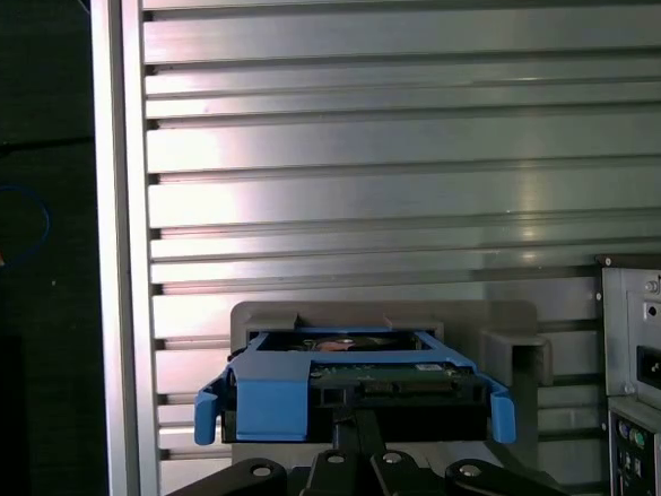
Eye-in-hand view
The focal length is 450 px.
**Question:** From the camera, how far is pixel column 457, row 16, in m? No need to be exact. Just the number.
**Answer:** 0.33

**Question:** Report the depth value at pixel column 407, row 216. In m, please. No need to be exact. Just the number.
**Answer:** 0.32

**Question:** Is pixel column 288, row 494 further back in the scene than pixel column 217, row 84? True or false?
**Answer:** False

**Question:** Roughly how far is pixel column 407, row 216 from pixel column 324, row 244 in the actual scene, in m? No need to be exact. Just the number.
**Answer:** 0.06

